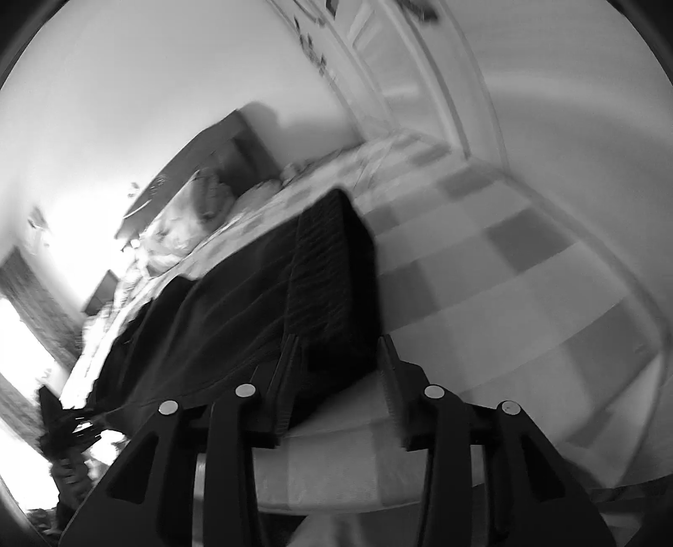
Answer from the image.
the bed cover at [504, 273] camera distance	5.7 inches
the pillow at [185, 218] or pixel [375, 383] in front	Pixel [375, 383]
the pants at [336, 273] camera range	6.6 inches
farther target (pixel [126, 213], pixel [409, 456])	Pixel [126, 213]
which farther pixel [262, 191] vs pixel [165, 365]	Pixel [262, 191]
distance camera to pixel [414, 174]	11.8 inches
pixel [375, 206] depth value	11.5 inches
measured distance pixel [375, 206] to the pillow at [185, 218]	50.9 inches
